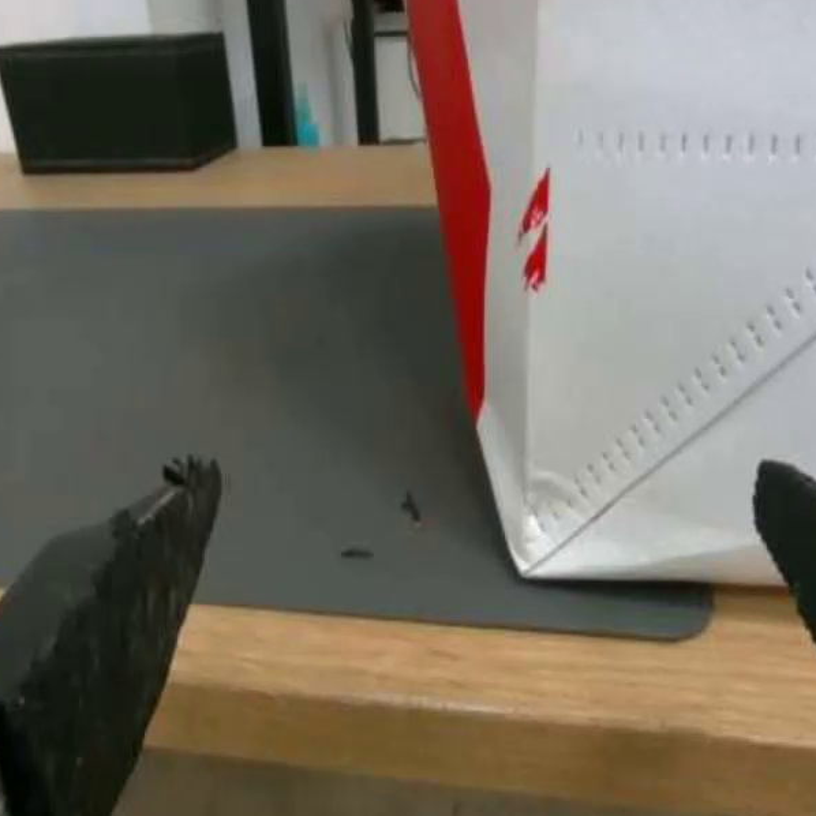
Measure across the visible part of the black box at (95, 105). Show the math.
True size ≈ 23.0 cm
Opposite edges: (8, 109), (231, 99)
Apparent size = √((231 - 8)² + (109 - 99)²) = 223 px
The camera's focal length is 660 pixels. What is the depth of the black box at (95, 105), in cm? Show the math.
Distance = focal length · true size / apparent size = 660 · 23.0 / 223 = 68.1 cm
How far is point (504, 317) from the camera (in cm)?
20.2
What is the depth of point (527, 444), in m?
0.206
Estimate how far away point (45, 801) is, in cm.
7.3
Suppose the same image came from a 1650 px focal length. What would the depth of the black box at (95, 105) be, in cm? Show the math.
Distance = focal length · true size / apparent size = 1650 · 23.0 / 223 = 170.2 cm
